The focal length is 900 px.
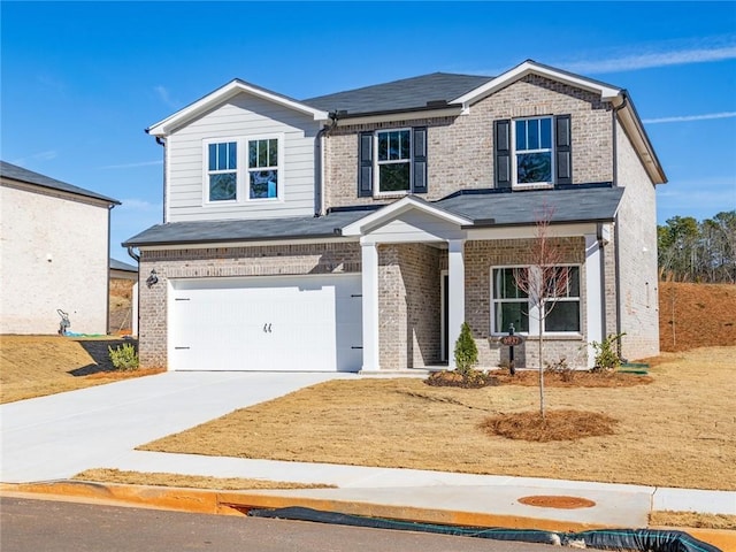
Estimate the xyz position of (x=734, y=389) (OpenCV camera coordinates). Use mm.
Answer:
(6707, 2074, 16469)

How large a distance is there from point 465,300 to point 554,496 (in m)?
11.8

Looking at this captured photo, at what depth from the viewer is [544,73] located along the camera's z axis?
21344mm

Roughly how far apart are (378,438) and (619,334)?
852cm

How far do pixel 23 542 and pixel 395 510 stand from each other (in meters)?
3.45

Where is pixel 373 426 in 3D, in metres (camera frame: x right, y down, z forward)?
(0.08, 2.33, 13.98)

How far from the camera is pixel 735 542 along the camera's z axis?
772 cm

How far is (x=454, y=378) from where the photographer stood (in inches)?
696

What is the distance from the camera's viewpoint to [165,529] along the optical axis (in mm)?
8398

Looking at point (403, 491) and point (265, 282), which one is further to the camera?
point (265, 282)

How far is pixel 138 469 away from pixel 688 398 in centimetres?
916

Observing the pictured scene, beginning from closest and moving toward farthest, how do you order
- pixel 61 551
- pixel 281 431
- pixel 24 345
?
pixel 61 551, pixel 281 431, pixel 24 345

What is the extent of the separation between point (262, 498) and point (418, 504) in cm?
175

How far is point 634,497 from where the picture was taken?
945 centimetres

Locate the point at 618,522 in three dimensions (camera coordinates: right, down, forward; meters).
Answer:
(2.28, 2.25, 8.20)

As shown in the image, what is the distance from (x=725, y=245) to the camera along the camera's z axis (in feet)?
179

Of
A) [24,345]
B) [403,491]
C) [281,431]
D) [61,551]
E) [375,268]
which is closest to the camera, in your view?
[61,551]

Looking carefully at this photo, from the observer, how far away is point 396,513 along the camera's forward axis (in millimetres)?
8906

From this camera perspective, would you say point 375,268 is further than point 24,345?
No

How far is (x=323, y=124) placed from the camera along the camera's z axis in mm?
23156

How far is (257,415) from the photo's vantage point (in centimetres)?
1528

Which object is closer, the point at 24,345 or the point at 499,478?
the point at 499,478

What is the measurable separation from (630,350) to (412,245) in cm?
608
